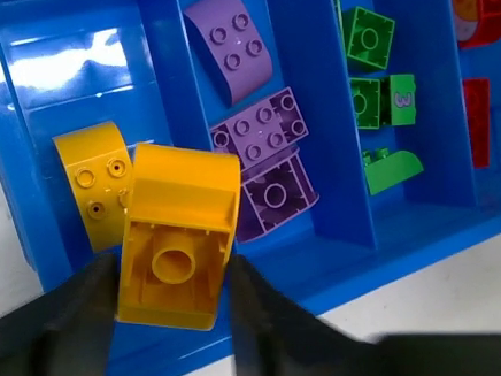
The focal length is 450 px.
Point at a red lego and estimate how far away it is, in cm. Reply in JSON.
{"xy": [477, 96], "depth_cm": 31.8}
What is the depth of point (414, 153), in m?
0.31
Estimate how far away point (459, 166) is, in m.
0.28
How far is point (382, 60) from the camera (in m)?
0.29
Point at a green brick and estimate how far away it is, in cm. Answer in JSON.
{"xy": [368, 30], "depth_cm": 28.0}
